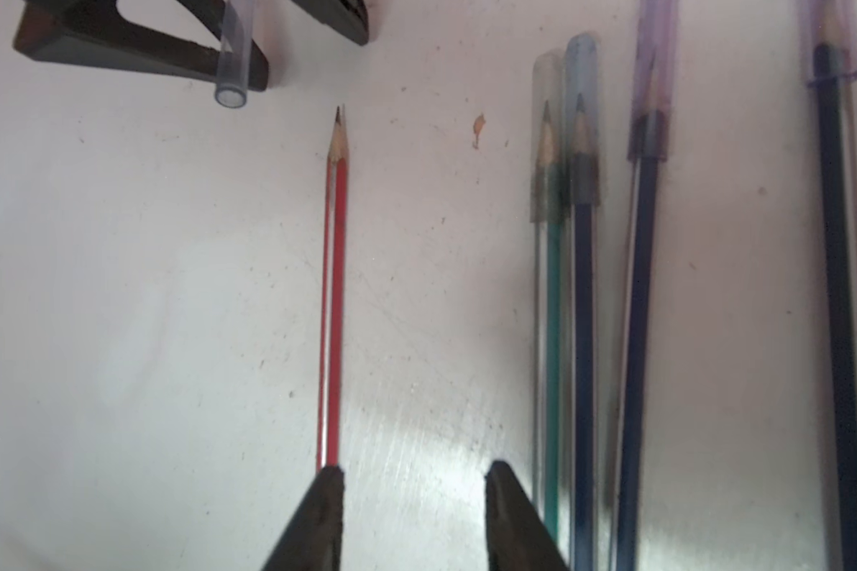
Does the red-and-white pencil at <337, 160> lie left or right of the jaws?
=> left
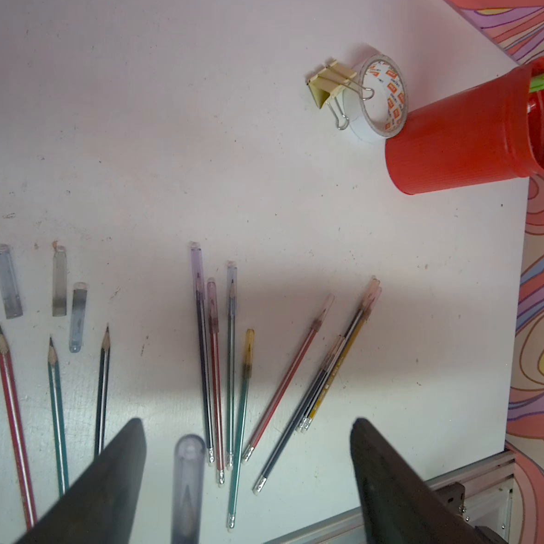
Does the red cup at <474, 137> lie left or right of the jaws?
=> right
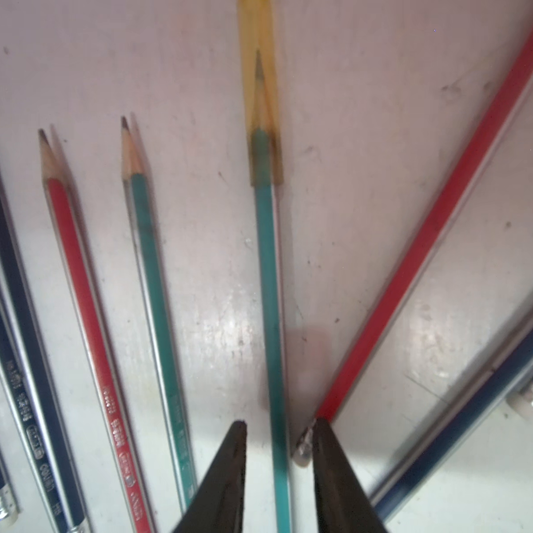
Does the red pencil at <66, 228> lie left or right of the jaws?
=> left
